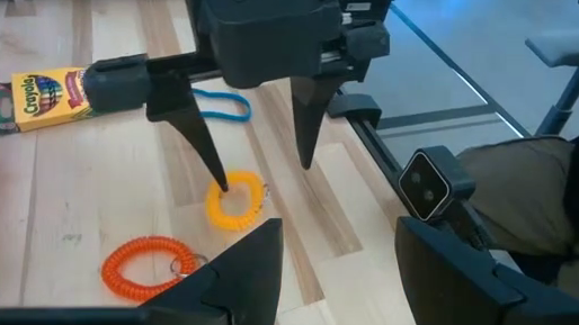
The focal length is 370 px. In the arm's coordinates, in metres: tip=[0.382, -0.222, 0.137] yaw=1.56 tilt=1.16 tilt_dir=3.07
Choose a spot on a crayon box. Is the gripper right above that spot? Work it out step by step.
Crayon box: at (41, 88)
Where the gripper would land: below the image
Gap right in the image ≈ -0.237 m
Gap up in the image ≈ 0.216 m
Image right, in the arm's axes = (cos(yaw), sin(yaw)) = (cos(1.56), sin(1.56)) = (0.011, 1.000)
Image up, in the arm's axes = (-sin(yaw), cos(yaw)) = (-1.000, 0.011)
Move = gap right * image right + gap up * image up = -0.237 * (0.011, 1.000) + 0.216 * (-1.000, 0.011) = (-0.219, -0.235) m
Target = tip + move = (0.382, -0.222) + (-0.219, -0.235) = (0.163, -0.457) m
Distance to move = sqrt((-0.219)^2 + (-0.235)^2) = 0.321 m
Lined up (within 0.02 m)? 0.321 >= 0.02, so no
